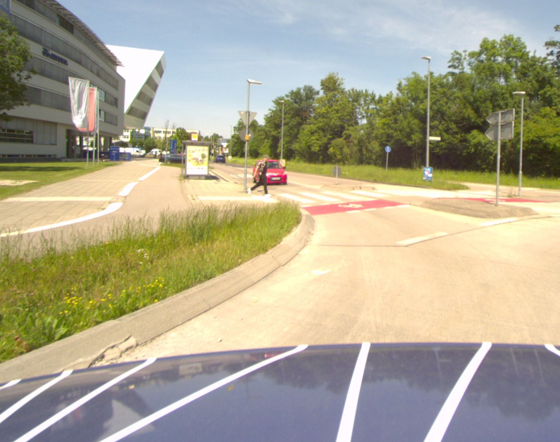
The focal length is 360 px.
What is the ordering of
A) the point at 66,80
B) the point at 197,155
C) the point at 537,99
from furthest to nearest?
the point at 66,80 → the point at 537,99 → the point at 197,155

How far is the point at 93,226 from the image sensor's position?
9.58m

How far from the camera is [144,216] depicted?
1086 centimetres

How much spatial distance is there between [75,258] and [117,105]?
246 ft

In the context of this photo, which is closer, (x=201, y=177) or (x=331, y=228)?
(x=331, y=228)

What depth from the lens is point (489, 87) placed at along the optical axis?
26851 millimetres

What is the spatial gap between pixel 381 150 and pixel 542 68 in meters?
19.2

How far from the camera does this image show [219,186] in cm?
1979

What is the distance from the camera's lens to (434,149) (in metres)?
35.8

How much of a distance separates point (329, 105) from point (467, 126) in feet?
118

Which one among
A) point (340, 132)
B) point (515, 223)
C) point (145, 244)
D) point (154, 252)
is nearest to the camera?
point (154, 252)

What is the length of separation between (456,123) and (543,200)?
59.7 ft

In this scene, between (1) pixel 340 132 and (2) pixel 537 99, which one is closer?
(2) pixel 537 99

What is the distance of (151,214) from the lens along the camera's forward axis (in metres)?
11.2

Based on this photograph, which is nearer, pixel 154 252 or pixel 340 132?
pixel 154 252

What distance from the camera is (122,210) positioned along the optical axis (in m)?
11.9

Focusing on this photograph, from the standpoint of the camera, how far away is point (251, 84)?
15.8m

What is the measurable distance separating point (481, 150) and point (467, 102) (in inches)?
194

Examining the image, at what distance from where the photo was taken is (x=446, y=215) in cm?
1017

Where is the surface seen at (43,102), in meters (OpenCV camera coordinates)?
(-24.93, -13.37, 44.96)

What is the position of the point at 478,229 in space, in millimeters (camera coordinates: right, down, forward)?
(4870, 284, 8050)

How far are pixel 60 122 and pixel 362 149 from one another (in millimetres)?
36102

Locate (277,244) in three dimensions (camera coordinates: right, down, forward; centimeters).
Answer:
(4, 40, 657)
